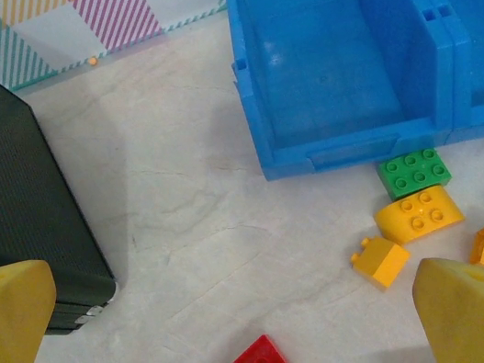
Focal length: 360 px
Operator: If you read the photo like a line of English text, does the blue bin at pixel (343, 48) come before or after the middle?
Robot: After.
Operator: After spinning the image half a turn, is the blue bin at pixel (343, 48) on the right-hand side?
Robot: No.
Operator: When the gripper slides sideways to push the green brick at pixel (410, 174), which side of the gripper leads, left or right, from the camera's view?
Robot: Right.
